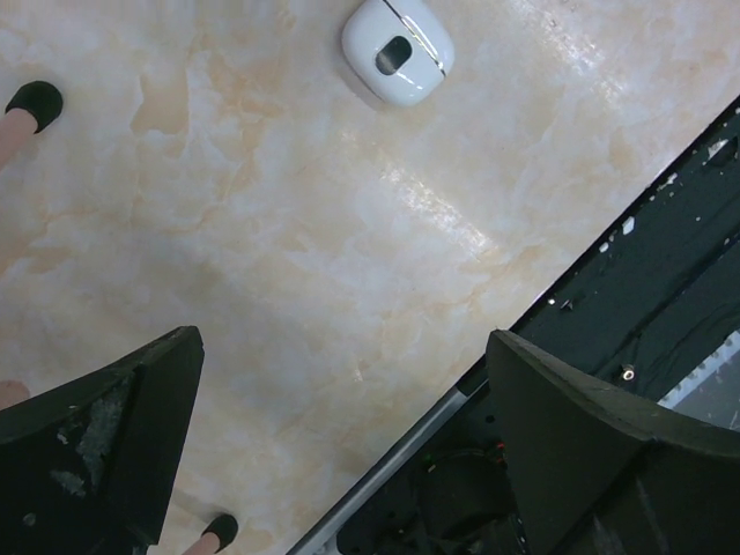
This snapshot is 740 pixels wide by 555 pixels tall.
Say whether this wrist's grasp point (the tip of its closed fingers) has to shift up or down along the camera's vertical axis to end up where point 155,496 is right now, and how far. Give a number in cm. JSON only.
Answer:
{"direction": "down", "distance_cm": 3.2}

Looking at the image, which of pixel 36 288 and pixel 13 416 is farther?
pixel 36 288

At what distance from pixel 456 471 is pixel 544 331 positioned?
0.106 m

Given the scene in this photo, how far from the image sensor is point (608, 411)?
0.088 meters

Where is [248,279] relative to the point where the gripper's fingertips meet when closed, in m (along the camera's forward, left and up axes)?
(0.147, 0.064, 0.018)

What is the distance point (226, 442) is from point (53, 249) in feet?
0.538

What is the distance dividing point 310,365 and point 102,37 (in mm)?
218

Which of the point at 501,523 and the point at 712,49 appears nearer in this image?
the point at 501,523

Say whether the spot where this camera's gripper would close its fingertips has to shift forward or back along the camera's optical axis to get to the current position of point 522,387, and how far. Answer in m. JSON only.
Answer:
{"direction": "back", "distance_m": 0.029}

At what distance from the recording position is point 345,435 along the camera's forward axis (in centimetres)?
34.1

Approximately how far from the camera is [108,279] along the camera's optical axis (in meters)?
0.286

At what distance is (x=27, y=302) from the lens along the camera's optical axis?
285 millimetres

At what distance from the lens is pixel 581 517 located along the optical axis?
89 mm

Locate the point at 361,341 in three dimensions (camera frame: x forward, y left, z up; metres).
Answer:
(0.318, 0.006, -0.041)

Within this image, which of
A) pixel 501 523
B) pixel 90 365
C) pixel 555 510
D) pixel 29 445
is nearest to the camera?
pixel 29 445

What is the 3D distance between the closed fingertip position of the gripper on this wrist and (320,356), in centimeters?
17.4

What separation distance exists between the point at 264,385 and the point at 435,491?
0.422 ft

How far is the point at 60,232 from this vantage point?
0.900 feet

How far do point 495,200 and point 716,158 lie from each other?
0.431 feet

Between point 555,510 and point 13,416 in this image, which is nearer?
point 13,416

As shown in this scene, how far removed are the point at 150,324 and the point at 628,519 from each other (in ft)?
0.929

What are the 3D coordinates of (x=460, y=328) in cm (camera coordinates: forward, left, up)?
(32.3, -5.7, -3.3)

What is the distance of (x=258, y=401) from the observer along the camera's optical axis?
1.068 ft

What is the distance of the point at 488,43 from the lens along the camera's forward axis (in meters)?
0.267

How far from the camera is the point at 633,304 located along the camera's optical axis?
326 millimetres

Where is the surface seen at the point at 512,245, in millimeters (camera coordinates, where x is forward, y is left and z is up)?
(307, -86, 19)

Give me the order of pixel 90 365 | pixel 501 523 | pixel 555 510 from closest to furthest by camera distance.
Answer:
pixel 555 510 → pixel 501 523 → pixel 90 365
